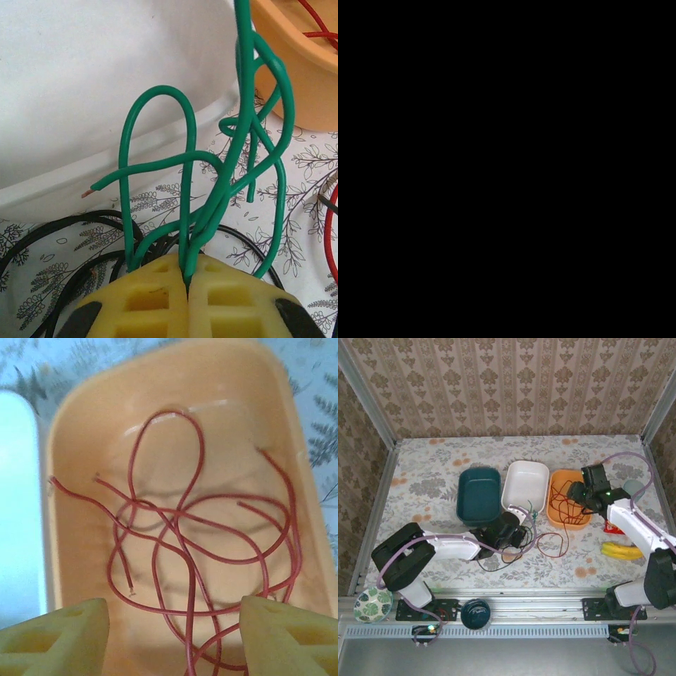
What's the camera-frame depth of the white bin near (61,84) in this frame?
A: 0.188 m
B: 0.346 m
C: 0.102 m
A
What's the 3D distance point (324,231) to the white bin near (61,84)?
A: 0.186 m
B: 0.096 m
A
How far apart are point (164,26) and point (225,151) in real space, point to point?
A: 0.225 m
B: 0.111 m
B
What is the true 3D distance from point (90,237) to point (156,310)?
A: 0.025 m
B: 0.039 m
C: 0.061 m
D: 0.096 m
D
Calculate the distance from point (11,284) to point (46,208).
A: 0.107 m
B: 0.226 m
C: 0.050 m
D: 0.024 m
C
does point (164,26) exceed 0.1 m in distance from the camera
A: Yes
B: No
A
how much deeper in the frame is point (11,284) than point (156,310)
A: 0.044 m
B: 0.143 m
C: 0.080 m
C
